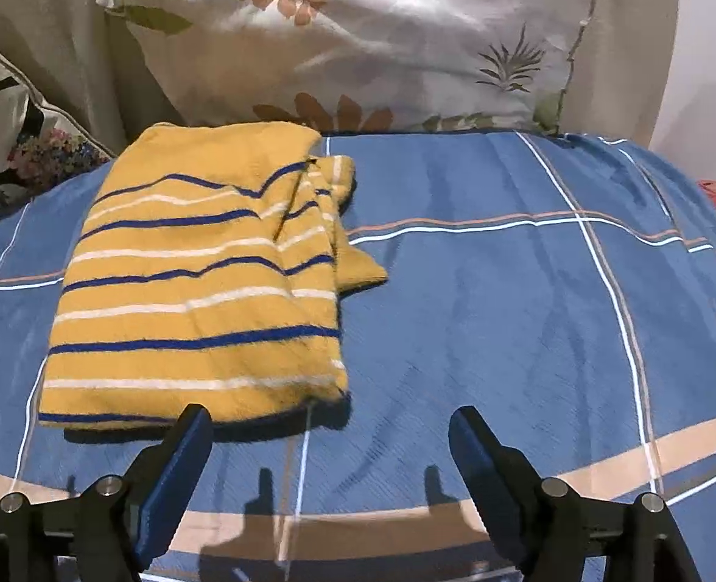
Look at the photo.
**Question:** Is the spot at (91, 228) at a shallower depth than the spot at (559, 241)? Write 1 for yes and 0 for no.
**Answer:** 1

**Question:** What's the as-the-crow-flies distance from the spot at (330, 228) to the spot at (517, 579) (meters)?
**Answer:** 0.233 m

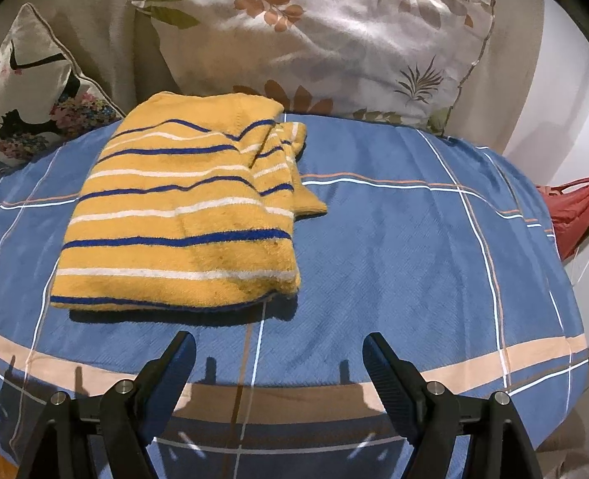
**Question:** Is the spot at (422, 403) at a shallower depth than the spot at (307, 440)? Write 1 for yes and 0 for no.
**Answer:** 1

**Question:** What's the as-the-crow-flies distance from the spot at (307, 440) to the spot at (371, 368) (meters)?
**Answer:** 0.078 m

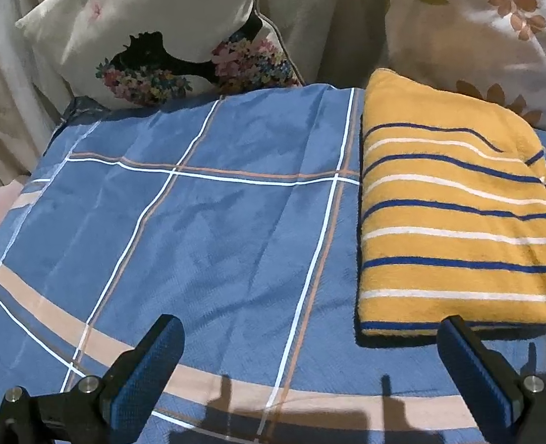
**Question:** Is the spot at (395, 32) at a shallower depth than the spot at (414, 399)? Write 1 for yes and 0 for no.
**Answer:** 0

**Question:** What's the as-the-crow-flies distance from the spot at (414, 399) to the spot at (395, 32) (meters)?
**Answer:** 0.390 m

